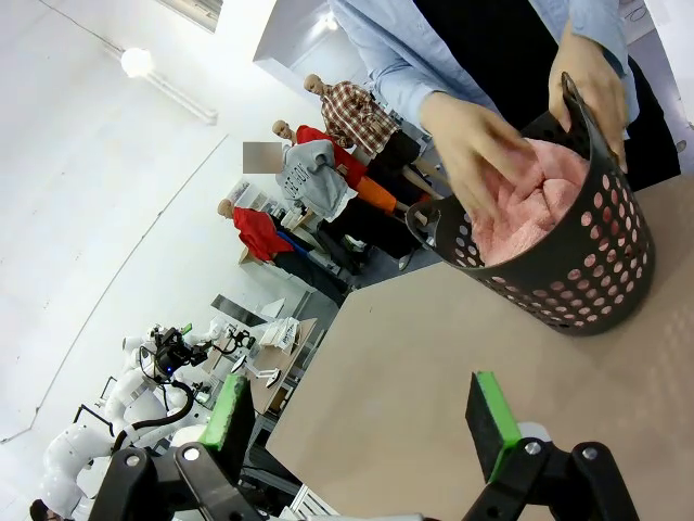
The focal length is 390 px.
What's the spatial distance between the spot at (411, 254) and the spot at (363, 303)?
Options: 1.2m | 4.9m | 2.4m
2.4m
Next, the distance between the spot at (351, 151) and the spot at (27, 401).
Options: 4.2m | 1.9m | 6.3m | 2.8m
4.2m
How far into the scene is the spot at (411, 254), counting from the camera?
Options: 32.7m | 15.6m | 7.4m | 3.5m
3.5m
Of the spot at (460, 295) and the spot at (193, 66), which is a longer way from the camera?
Options: the spot at (460, 295) | the spot at (193, 66)
the spot at (193, 66)
From where this photo was taken, how far away is the spot at (351, 151)?
Options: 3.2m | 1.5m | 2.2m
3.2m
